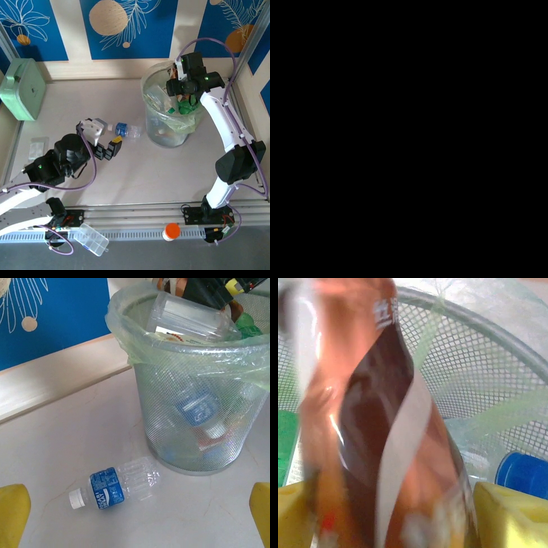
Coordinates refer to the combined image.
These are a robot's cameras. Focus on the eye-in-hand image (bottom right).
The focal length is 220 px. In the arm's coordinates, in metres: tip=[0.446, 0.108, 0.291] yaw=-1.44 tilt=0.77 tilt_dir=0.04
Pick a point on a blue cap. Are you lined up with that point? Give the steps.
Blue cap: at (525, 475)
Going straight down, the gripper lands at: (396, 491)
Error right in the picture ~ 0.071 m
Error up in the picture ~ 0.008 m
Picture right, in the arm's axes = (cos(yaw), sin(yaw)) = (cos(-1.44), sin(-1.44)) = (0.130, -0.991)
Picture up, in the arm's axes = (-sin(yaw), cos(yaw)) = (0.991, 0.130)
Move = error right * picture right + error up * picture up = 0.071 * (0.130, -0.991) + 0.008 * (0.991, 0.130) = (0.017, -0.069) m
Target = tip + move = (0.446, 0.108) + (0.017, -0.069) = (0.463, 0.039) m
Distance to move = sqrt(0.017**2 + (-0.069)**2) = 0.071 m
Lined up (within 0.02 m)? 0.071 >= 0.02, so no
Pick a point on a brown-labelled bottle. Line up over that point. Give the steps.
Brown-labelled bottle: at (378, 424)
Going straight down, the gripper lands at: (396, 491)
Error right in the picture ~ -0.008 m
Error up in the picture ~ 0.020 m
Picture right, in the arm's axes = (cos(yaw), sin(yaw)) = (cos(-1.44), sin(-1.44)) = (0.130, -0.991)
Picture up, in the arm's axes = (-sin(yaw), cos(yaw)) = (0.991, 0.130)
Move = error right * picture right + error up * picture up = -0.008 * (0.130, -0.991) + 0.020 * (0.991, 0.130) = (0.019, 0.011) m
Target = tip + move = (0.446, 0.108) + (0.019, 0.011) = (0.465, 0.119) m
Distance to move = sqrt(0.019**2 + 0.011**2) = 0.022 m
Lined up already (within 0.02 m)? 0.022 >= 0.02, so no
